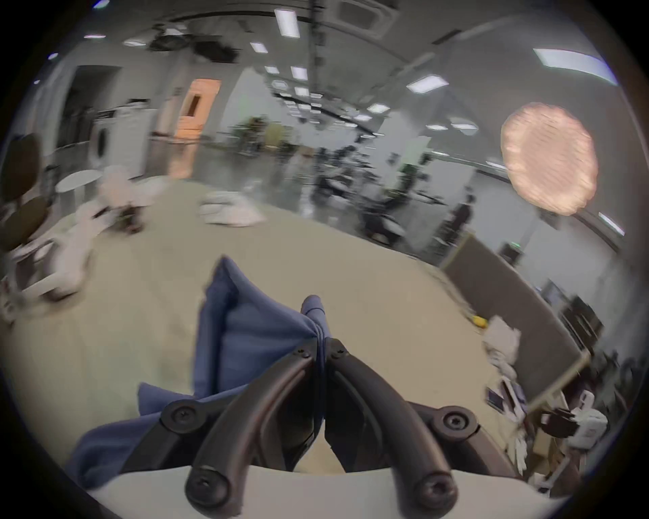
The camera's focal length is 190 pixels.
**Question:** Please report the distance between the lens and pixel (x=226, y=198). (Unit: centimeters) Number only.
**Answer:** 63.3

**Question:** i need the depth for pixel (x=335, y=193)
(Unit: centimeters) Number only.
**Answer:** 380.1

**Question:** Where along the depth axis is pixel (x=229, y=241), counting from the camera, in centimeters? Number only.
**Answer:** 54.2

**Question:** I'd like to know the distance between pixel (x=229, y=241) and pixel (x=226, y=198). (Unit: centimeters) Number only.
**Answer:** 21.1

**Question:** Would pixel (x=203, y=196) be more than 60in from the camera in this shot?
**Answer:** No.

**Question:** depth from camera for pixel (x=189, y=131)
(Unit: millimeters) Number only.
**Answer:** 4356

